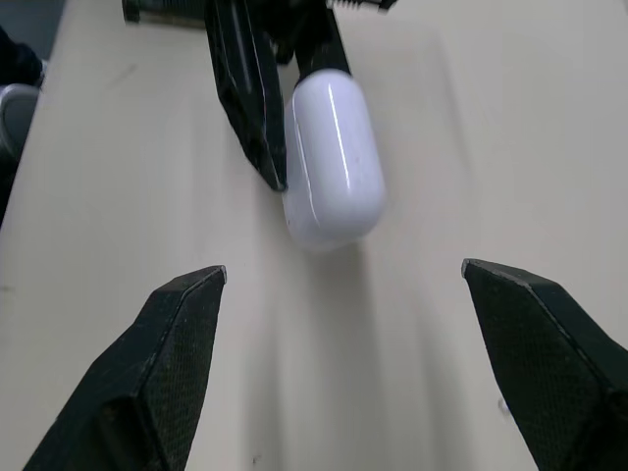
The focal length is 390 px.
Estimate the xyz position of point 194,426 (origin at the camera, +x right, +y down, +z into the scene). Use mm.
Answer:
(-24, 38, 76)

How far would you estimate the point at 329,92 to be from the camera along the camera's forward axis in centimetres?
12.0

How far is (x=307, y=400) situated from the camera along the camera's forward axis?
17.3cm

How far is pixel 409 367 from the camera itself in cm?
18.4

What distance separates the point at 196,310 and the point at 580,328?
72 millimetres

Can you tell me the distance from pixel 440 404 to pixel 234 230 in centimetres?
13.1

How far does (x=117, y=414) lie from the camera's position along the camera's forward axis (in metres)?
0.057

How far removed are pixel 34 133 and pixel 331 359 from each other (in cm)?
19.5

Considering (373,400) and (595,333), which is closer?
(595,333)

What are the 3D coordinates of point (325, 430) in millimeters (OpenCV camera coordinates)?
(4, 86, 170)

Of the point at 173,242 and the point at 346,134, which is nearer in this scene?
the point at 346,134

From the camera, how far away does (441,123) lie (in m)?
0.234

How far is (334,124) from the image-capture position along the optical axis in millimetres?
115

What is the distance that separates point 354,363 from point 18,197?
186 millimetres

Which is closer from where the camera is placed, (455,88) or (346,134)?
(346,134)

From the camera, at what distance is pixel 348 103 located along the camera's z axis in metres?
0.119

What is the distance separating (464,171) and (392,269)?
7.8cm

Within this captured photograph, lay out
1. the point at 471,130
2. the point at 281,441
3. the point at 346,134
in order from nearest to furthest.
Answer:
1. the point at 346,134
2. the point at 281,441
3. the point at 471,130

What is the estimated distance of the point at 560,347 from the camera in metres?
0.065

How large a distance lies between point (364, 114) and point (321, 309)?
0.329 ft

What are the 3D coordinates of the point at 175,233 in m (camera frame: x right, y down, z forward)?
(-0.070, -0.002, 0.191)

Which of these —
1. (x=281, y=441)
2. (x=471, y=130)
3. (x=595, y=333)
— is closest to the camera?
(x=595, y=333)

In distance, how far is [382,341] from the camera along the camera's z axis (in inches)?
7.33
